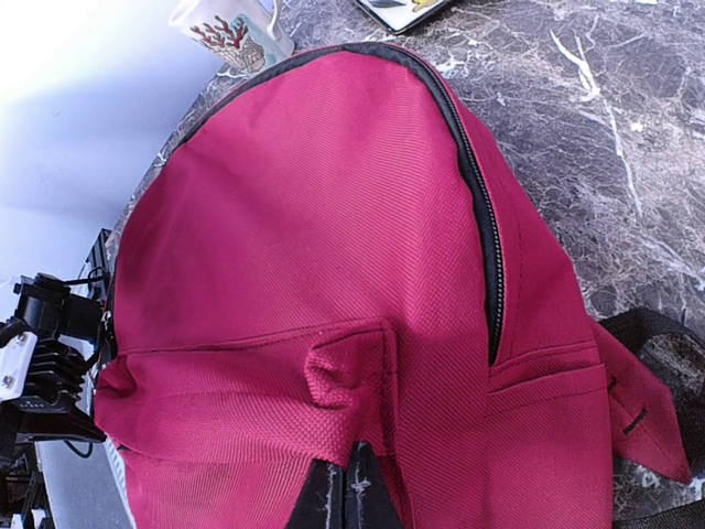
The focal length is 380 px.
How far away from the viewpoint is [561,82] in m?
0.218

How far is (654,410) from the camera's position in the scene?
0.400 ft

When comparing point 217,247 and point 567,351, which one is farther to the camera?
point 217,247

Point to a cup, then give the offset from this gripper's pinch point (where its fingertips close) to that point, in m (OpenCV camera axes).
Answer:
(231,31), offset (-0.123, -0.311, 0.258)

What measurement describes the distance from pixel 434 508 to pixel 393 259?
0.277 feet

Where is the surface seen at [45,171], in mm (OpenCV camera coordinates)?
(-498, -157, 485)

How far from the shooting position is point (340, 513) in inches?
2.51

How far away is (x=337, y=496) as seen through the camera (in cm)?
6.8

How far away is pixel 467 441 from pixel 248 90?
0.237 m

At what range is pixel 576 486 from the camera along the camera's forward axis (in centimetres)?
10.7

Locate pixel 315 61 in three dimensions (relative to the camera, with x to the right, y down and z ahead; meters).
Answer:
(-0.015, -0.114, 0.191)

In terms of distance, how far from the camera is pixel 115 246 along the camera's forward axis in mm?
548

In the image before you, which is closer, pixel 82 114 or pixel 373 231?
pixel 373 231

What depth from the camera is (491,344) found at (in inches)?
4.66

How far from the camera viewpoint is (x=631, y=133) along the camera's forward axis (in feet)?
0.596

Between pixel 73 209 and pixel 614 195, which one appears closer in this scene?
pixel 614 195

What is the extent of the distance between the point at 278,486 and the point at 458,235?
10.4cm

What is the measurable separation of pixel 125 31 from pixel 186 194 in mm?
434
